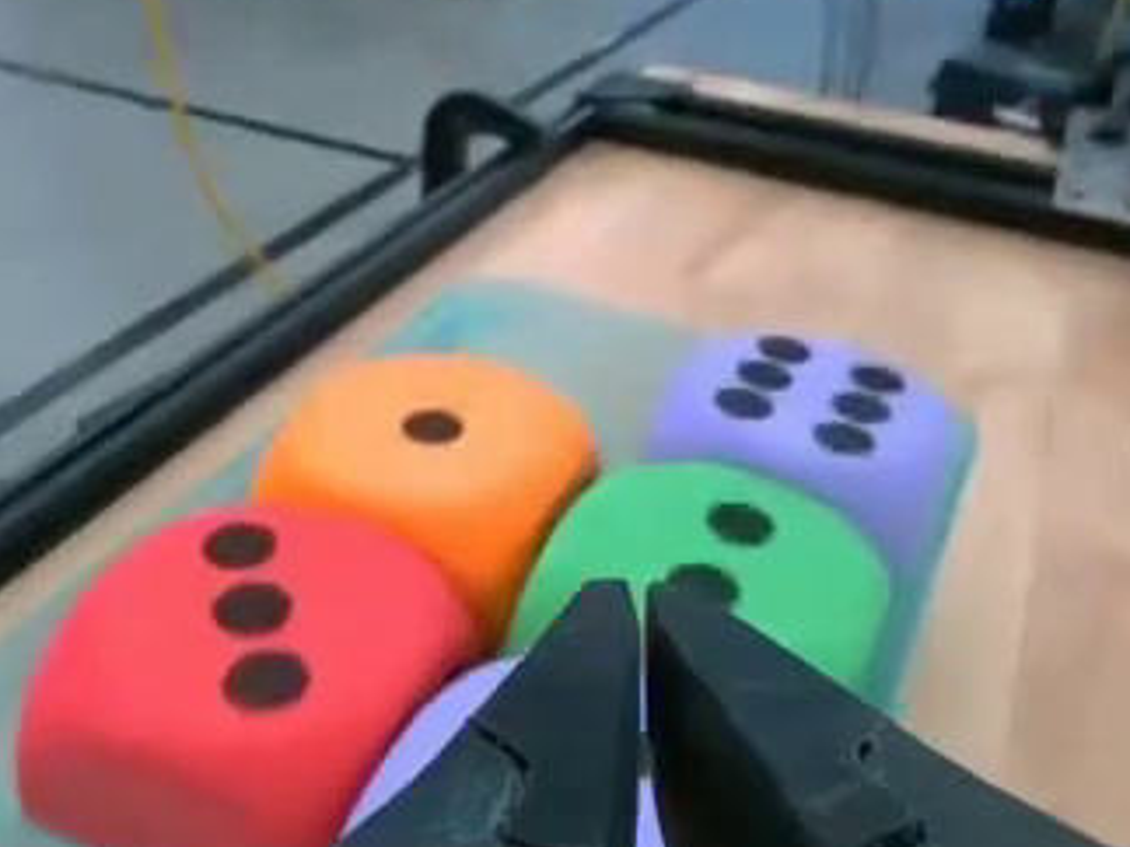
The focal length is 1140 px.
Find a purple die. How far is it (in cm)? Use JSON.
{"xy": [792, 407], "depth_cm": 32.3}
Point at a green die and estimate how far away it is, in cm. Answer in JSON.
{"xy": [690, 526], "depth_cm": 27.8}
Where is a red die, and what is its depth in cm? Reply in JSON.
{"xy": [271, 631], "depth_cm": 24.4}
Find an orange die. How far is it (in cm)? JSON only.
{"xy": [435, 446], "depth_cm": 30.2}
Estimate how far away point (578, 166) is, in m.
0.695
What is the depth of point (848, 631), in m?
0.262
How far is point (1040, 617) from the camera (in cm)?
38.1
